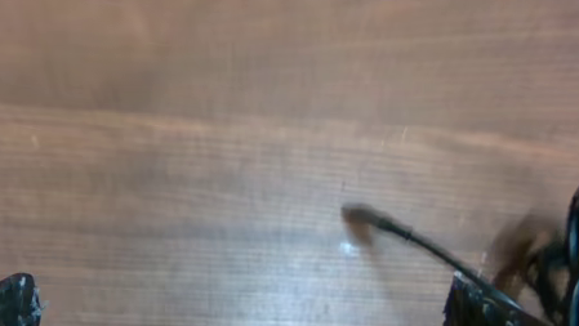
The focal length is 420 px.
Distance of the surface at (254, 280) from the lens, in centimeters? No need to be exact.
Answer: 23 cm.
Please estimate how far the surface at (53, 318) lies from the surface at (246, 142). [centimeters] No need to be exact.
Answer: 14 cm.
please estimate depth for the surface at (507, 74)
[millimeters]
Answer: 326 mm.
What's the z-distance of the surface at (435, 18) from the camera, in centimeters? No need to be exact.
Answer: 34 cm.
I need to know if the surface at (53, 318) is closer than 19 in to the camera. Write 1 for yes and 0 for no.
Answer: 1
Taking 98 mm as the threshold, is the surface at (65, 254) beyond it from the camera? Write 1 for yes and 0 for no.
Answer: 1
